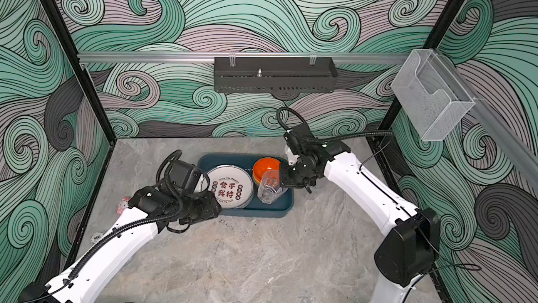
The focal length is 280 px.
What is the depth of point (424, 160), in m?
1.010
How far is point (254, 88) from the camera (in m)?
1.070
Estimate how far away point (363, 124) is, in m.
1.257
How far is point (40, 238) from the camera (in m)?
0.824
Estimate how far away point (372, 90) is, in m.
1.114
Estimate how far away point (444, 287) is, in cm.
88.5
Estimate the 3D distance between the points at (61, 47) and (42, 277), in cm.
72.8
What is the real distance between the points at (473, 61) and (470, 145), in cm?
24.2
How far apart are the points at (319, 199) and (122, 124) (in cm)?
88.9
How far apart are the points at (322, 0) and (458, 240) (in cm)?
84.0
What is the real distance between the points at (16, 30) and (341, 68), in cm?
101.8
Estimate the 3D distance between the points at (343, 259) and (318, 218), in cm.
15.7
